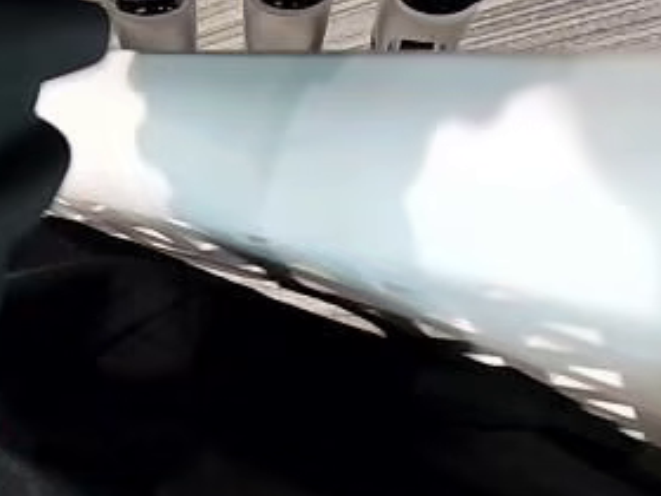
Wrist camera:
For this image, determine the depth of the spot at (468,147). Roughly 7.7 centimetres.
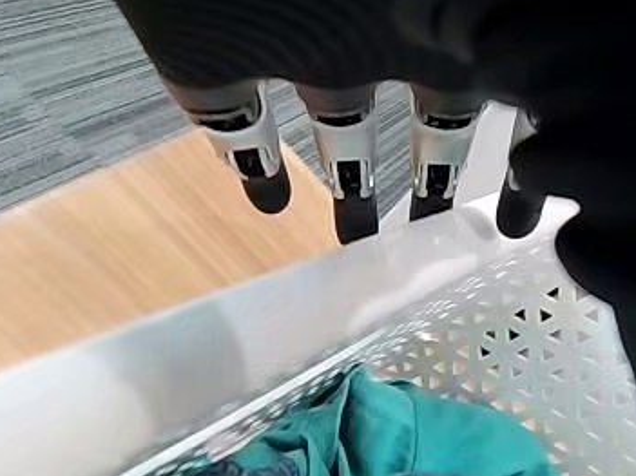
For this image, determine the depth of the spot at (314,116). Roughly 13.0 centimetres.
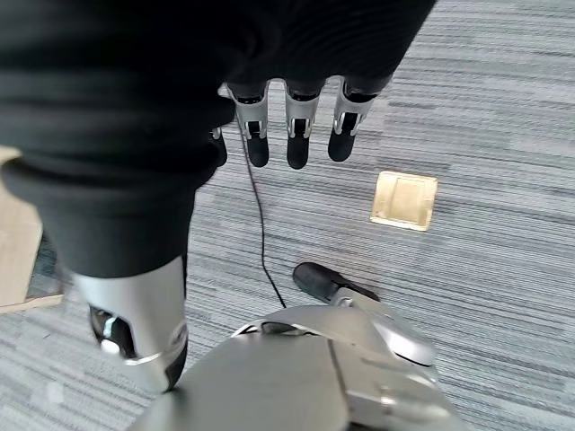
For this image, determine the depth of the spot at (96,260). Roughly 5.1 centimetres.
